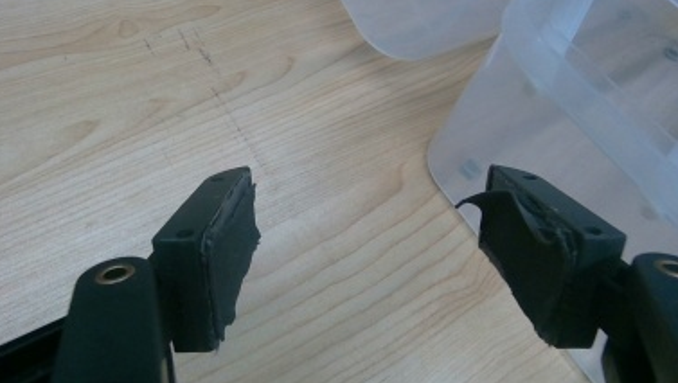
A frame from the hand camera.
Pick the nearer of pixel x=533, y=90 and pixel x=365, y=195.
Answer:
Pixel x=533, y=90.
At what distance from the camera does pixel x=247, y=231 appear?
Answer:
9.7 centimeters.
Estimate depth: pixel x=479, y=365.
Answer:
17.8 centimeters.
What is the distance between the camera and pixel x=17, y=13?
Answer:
22.3 centimeters.
